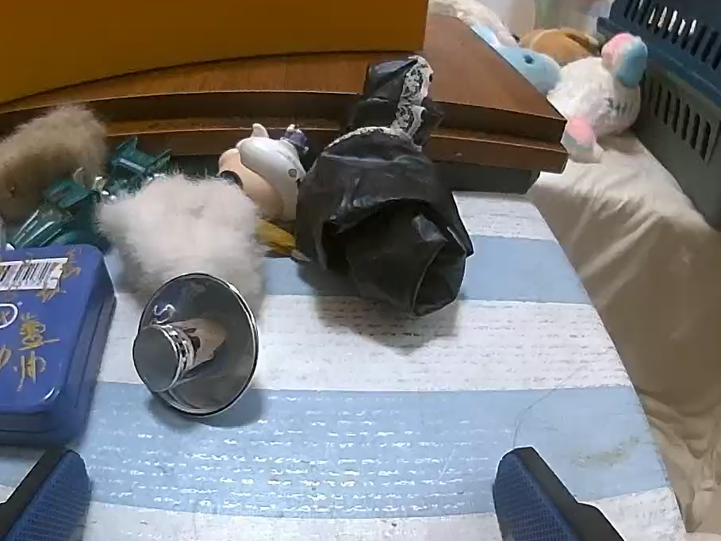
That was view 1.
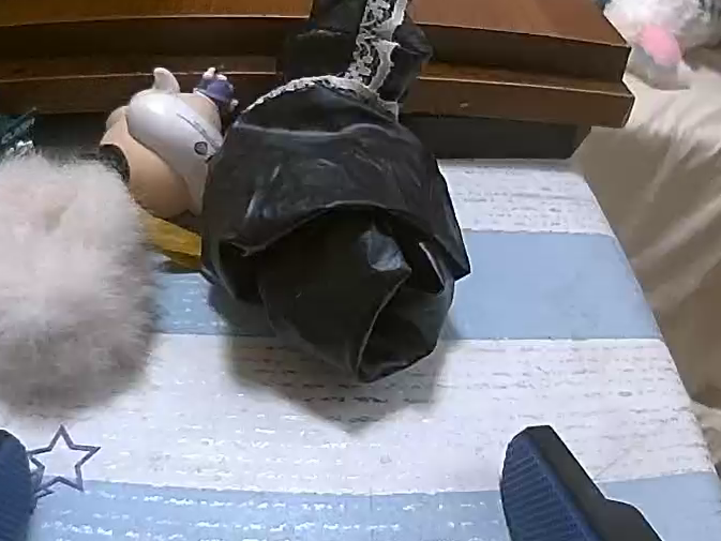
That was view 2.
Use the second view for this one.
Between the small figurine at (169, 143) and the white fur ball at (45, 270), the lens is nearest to the white fur ball.
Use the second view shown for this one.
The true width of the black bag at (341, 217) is 47 millimetres.
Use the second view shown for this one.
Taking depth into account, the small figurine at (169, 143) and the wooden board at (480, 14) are 102 millimetres apart.
